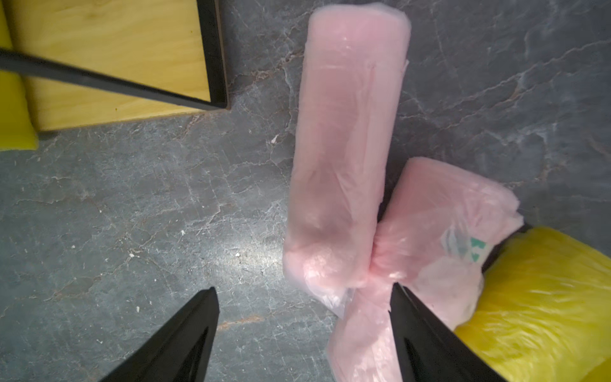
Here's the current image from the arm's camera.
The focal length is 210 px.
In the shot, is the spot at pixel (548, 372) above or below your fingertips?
The spot at pixel (548, 372) appears below the fingertips in the shot.
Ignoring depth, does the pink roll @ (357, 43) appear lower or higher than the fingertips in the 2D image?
The pink roll @ (357, 43) is higher in the 2D image.
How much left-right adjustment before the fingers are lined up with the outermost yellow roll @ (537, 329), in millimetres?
I'd say 112 mm right.
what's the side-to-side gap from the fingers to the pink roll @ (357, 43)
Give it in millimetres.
Roughly 26 mm right for the pink roll @ (357, 43).
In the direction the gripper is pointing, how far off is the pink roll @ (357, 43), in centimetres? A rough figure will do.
Something like 6 cm.
